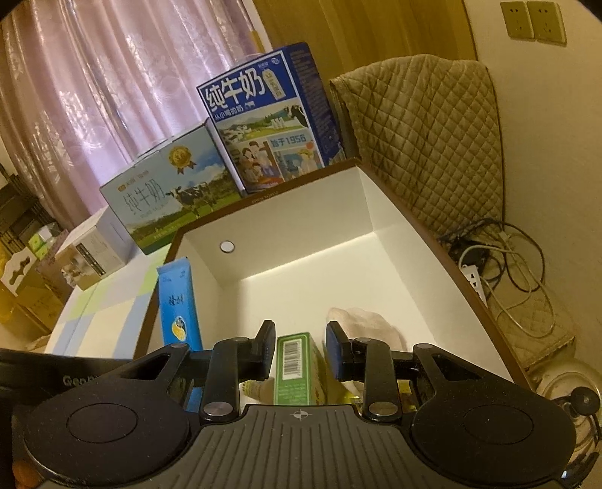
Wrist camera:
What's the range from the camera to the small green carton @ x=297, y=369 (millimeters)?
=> around 211 millimeters
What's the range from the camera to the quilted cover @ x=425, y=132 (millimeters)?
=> around 547 millimeters
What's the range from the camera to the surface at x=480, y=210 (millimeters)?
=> around 664 millimeters
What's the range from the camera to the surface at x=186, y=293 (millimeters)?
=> around 185 millimeters
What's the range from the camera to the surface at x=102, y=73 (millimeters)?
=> around 961 millimeters
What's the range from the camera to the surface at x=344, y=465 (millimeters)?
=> around 41 millimeters
